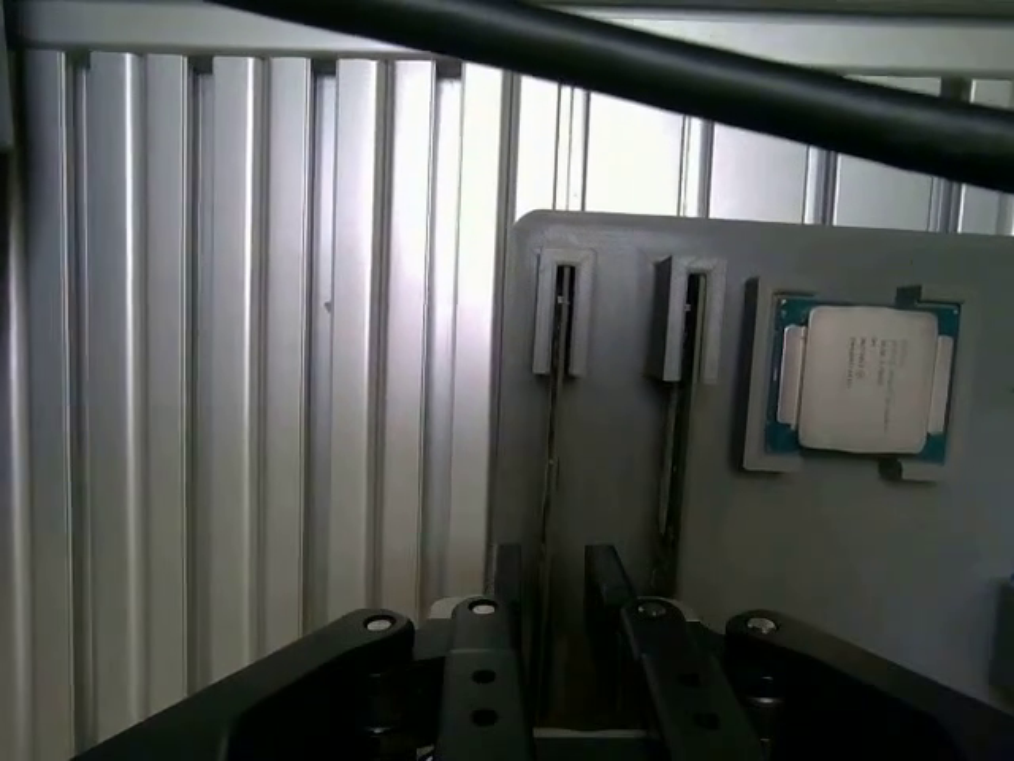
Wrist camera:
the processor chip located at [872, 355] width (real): 38 mm.
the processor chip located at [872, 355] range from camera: 179 mm.
